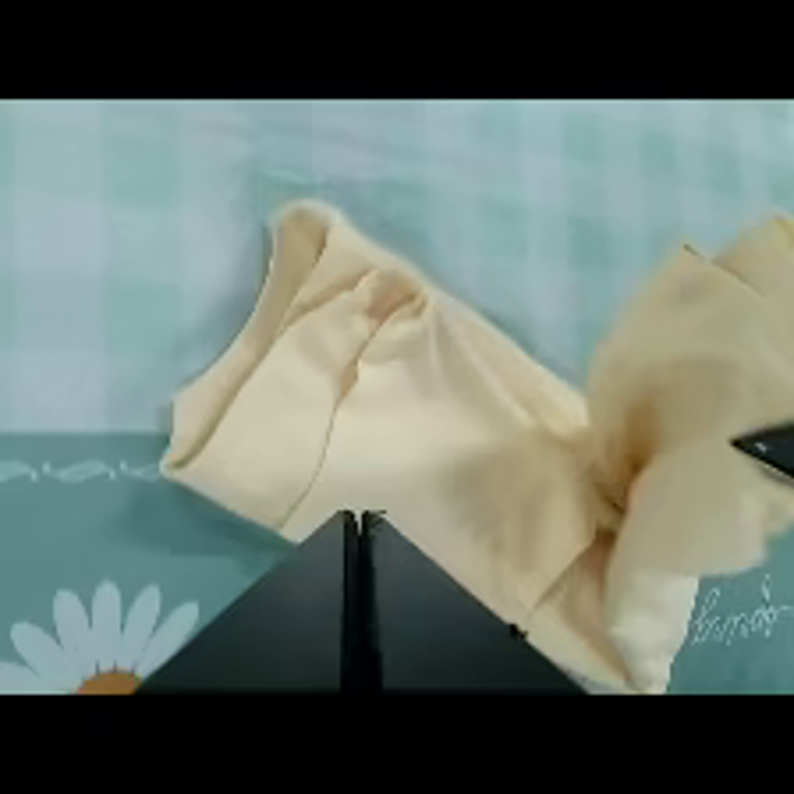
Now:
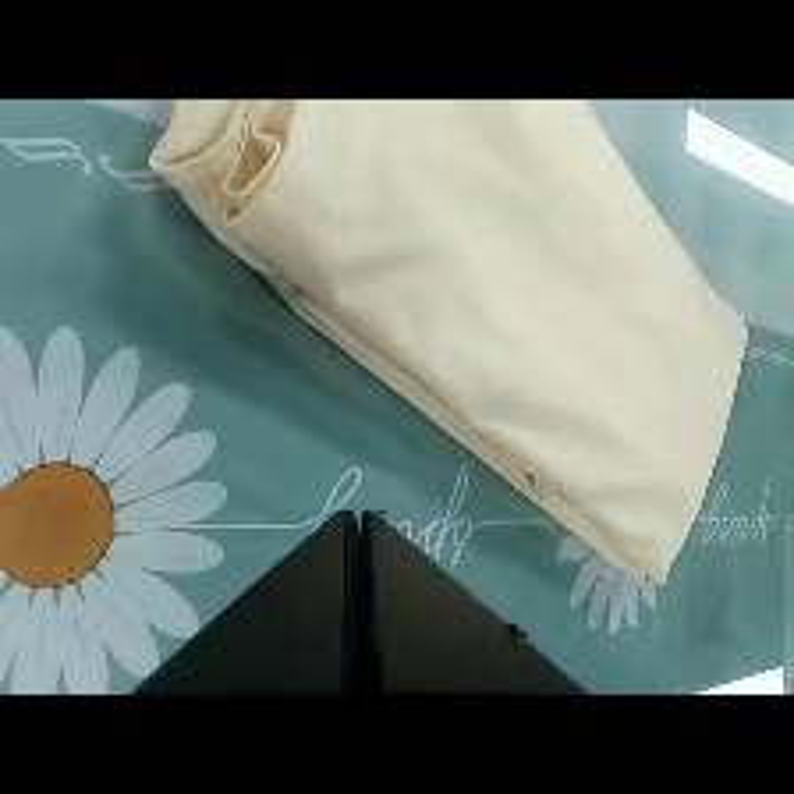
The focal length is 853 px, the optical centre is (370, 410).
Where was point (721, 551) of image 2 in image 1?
[717, 648]
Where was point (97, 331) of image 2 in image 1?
[129, 578]
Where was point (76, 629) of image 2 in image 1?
hidden
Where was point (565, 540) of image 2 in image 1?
hidden
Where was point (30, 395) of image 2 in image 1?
[87, 630]
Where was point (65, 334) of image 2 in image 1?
[108, 585]
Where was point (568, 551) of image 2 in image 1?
hidden
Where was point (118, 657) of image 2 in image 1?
out of view
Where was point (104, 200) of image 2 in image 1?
[127, 490]
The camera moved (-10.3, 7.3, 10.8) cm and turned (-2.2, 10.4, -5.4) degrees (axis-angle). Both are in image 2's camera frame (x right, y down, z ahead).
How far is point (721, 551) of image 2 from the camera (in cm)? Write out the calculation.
Same point in image 1: (717, 648)
Lens distortion: small
Without the rotation = (717, 648) rotated by (2.2, -10.4, 5.4) degrees = (524, 624)
Disparity in x = 524 - 721 = -197 px
Pixels from centre = 524 - 370 = 154 px
Depth = (focal length × move right - pixels from centre × move ahead) / disparity = (853 × (-10.3) - 154 × 10.8) / (-197) = (-8785.9 - 1663.2) / (-197) = -10449.1 / (-197) = 53.0 cm
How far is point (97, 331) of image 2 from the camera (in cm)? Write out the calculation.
Same point in image 1: (129, 578)
Lens distortion: small
Without the rotation = (129, 578) rotated by (2.2, -10.4, 5.4) degrees = (-62, 523)
Disparity in y = 523 - 331 = 192 px
Pixels from centre = 523 - 410 = 113 px
Depth = (focal length × move down - pixels from centre × move ahead) / disparity = (853 × 7.3 - 113 × 10.8) / 192 = (6226.9 - 1220.4) / 192 = 5006.5 / 192 = 26.1 cm
